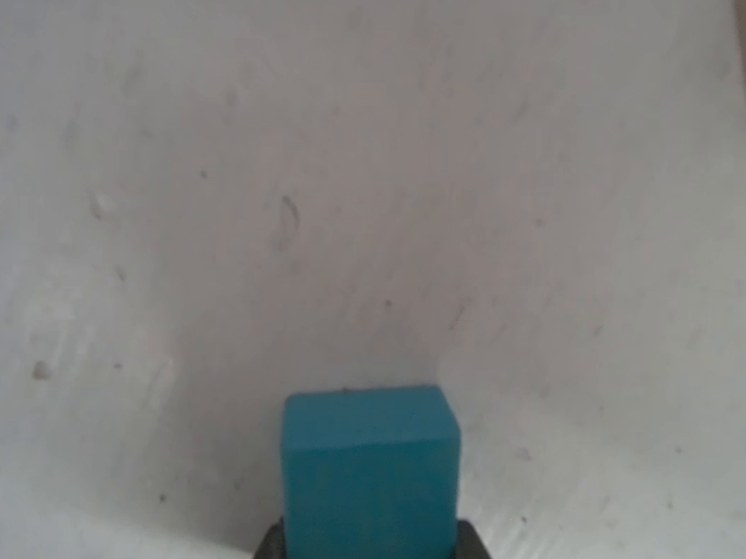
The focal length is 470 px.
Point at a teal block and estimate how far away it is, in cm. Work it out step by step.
Position in the image: (369, 444)
Opposite edges: (284, 521), (455, 521)
Apparent size = 455 - 284 = 171 px
True size ≈ 2.8 cm
Distance from the camera = focal length * true size / apparent size = 470 * 2.8 / 171 = 7.7 cm
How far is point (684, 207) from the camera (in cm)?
7.9
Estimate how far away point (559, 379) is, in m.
0.09
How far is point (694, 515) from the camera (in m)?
0.10
